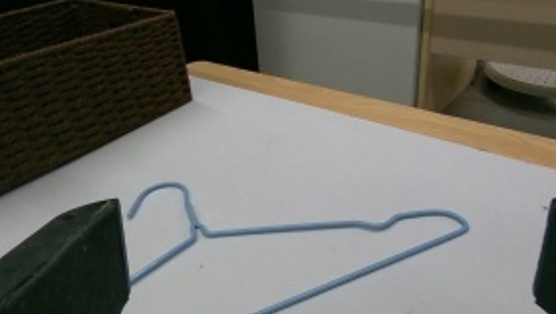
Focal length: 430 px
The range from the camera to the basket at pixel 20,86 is 44 cm.
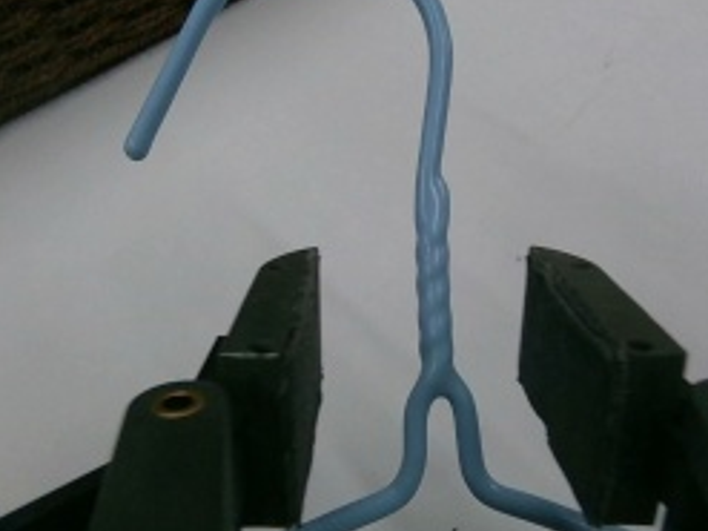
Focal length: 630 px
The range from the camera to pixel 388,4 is 30 cm.
